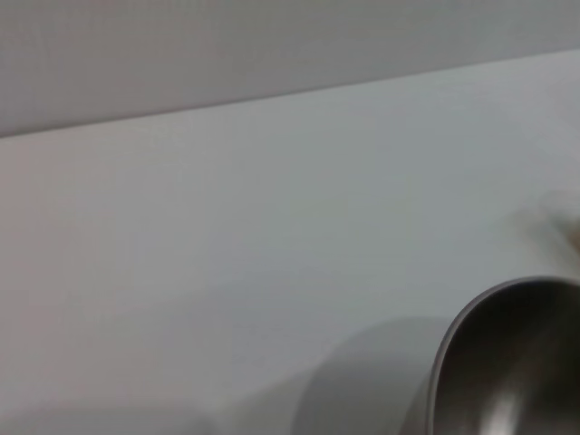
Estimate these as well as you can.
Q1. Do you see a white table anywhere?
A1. yes

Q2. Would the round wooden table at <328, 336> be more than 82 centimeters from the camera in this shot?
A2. No round wooden table in view, so I can't say.

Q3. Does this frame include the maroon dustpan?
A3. no

